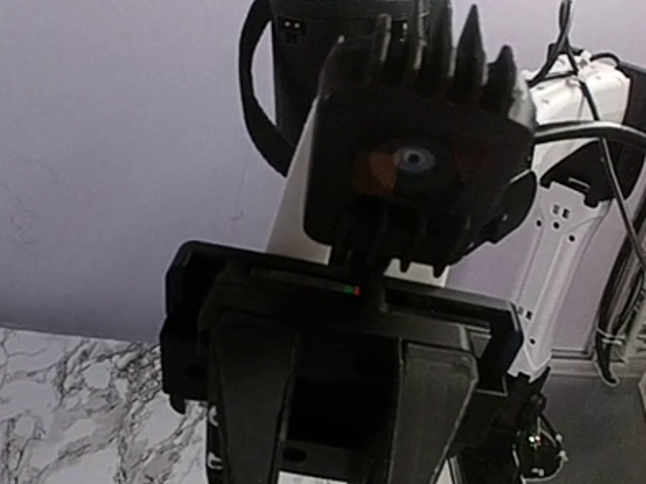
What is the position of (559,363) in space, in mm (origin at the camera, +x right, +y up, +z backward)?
(358, -177, -775)

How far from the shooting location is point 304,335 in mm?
141

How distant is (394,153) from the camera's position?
4.14 inches

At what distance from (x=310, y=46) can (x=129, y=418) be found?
0.553m

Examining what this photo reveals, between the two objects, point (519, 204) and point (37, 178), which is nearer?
point (519, 204)

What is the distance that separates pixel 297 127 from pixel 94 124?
0.551 m

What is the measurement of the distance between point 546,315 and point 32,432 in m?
0.577

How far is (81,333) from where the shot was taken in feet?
2.612

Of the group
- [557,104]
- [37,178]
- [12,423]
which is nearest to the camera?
[557,104]

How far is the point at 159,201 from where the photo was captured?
2.307ft

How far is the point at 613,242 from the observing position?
0.734 metres

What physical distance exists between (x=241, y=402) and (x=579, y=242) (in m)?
0.421

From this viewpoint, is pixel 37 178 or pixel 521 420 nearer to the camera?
pixel 521 420

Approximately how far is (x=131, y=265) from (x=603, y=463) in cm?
68.5

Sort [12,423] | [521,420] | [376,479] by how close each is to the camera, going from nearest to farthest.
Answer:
[376,479] < [521,420] < [12,423]

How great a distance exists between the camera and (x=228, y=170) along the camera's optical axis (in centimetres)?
68.5

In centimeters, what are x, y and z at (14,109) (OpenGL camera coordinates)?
(-40.4, 18.3, -64.6)

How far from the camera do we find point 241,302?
145 millimetres

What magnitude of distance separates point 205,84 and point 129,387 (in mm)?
383

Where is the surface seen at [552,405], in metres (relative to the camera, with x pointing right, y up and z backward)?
(0.319, -0.221, -0.700)

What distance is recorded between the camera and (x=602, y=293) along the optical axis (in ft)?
2.533

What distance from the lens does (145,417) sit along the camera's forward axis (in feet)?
2.009

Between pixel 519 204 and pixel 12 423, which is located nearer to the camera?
pixel 519 204
